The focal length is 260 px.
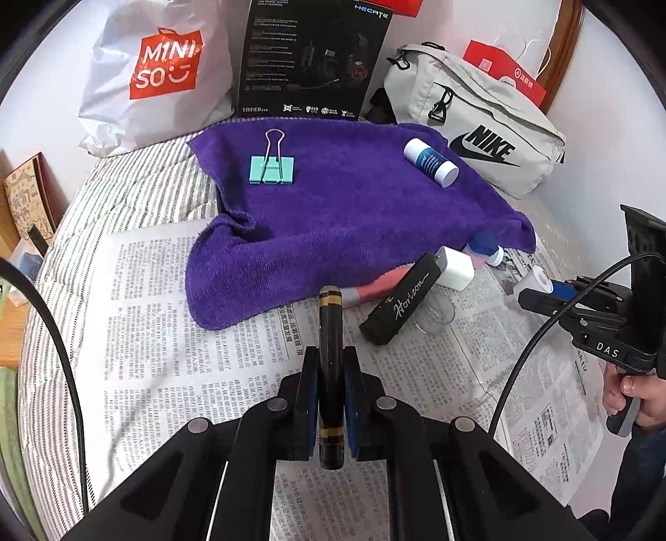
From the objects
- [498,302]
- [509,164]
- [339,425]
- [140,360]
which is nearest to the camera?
[339,425]

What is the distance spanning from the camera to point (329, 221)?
0.211m

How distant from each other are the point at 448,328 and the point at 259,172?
216mm

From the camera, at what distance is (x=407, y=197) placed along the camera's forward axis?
260 mm

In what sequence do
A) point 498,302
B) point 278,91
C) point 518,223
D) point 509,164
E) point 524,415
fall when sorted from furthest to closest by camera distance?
point 509,164
point 278,91
point 518,223
point 498,302
point 524,415

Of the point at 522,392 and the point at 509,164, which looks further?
the point at 509,164

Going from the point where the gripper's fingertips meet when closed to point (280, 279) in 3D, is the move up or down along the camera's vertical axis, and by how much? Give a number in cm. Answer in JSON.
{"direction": "up", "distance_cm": 4.1}

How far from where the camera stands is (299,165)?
0.255 m

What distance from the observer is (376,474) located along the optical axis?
0.111m

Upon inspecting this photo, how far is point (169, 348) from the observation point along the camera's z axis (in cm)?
13.1

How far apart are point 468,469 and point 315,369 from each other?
0.068 metres

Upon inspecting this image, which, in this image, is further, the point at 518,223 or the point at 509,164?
the point at 509,164

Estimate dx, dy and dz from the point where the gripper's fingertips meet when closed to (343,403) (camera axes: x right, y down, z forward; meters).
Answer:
(0.006, 0.012, -0.034)

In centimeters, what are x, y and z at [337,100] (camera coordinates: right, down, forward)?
(1.4, -31.3, 34.0)

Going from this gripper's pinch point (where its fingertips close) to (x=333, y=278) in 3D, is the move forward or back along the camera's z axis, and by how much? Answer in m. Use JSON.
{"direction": "forward", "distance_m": 0.037}

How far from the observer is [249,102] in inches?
12.02

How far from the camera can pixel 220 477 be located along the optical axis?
5.3cm

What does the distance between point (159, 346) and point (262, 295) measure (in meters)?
0.074

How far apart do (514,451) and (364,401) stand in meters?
0.161

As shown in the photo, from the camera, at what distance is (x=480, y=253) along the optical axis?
204 millimetres

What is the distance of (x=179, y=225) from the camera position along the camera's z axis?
7.20 inches

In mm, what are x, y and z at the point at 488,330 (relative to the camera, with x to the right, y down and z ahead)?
(137, 35, 187)

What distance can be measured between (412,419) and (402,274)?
0.134 m

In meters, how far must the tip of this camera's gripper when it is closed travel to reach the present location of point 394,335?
0.052

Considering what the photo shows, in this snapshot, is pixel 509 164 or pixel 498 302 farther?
pixel 509 164

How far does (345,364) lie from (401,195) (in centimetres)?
22.0

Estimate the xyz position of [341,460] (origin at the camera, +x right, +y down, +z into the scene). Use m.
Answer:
(0.005, 0.071, 0.089)
